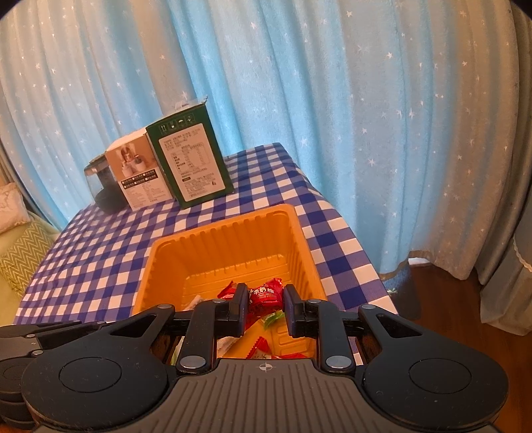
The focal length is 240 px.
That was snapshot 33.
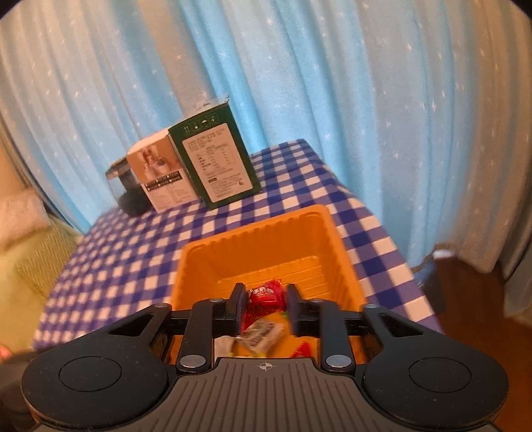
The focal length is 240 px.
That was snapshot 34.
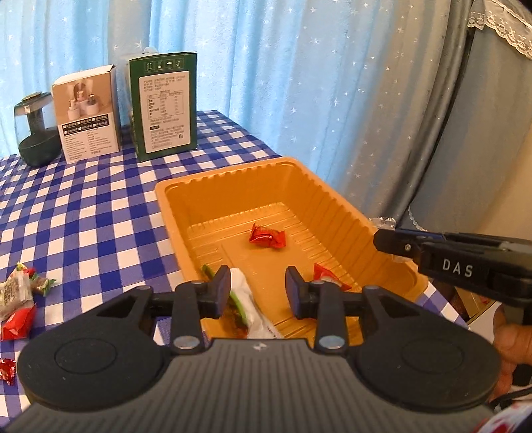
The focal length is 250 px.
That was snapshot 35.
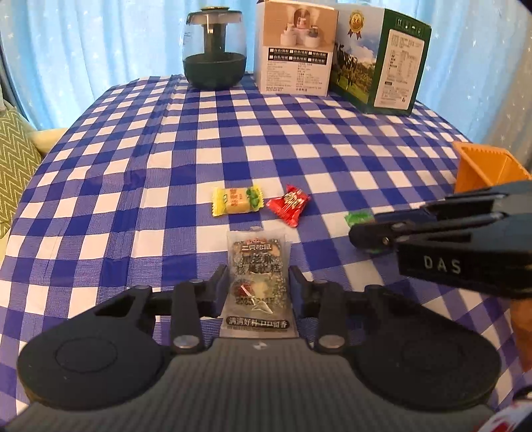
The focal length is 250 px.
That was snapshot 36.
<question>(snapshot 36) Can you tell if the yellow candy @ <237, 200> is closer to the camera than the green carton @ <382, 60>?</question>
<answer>Yes.</answer>
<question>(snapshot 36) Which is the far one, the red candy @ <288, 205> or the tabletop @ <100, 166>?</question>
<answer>The tabletop.</answer>
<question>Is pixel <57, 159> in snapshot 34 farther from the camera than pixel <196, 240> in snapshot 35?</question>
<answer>Yes.</answer>
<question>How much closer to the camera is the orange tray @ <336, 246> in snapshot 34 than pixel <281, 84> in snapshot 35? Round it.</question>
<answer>0.50 m.</answer>
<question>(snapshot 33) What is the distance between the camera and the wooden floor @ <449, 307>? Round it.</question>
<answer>0.91 m.</answer>
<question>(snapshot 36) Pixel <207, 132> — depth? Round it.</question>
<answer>0.31 m.</answer>
